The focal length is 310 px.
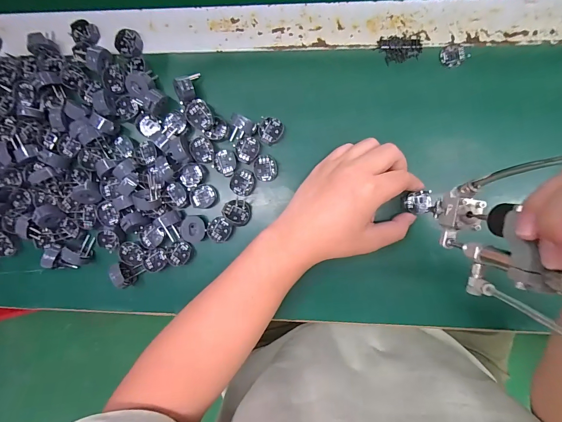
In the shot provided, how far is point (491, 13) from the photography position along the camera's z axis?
0.314 meters

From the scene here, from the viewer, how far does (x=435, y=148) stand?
1.087ft

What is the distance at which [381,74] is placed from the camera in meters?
0.328

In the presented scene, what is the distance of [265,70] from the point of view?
1.096 feet

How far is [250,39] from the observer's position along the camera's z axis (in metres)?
0.336

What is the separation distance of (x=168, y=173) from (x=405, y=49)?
28.4cm

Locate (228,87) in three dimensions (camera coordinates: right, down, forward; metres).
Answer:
(-0.057, -0.134, 0.333)

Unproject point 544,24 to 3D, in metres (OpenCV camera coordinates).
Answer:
(0.268, -0.189, 0.311)

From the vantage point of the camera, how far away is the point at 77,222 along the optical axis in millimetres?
351

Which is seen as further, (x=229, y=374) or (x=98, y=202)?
(x=98, y=202)

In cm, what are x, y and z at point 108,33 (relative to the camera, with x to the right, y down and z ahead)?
(-19.3, -19.8, 34.3)

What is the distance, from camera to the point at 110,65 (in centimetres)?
33.5

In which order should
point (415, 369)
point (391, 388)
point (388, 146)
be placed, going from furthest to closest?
point (415, 369)
point (391, 388)
point (388, 146)

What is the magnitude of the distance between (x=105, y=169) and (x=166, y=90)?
111 mm

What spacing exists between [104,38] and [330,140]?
0.907 feet

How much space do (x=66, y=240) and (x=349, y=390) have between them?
34.7 cm

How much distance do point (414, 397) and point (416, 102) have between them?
0.996 feet

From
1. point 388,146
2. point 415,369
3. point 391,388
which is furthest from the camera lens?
point 415,369

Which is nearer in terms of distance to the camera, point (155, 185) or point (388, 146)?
point (388, 146)

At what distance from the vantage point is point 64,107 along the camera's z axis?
33.7 cm

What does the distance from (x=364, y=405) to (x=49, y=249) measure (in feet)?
1.212

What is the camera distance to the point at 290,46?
33.3 centimetres
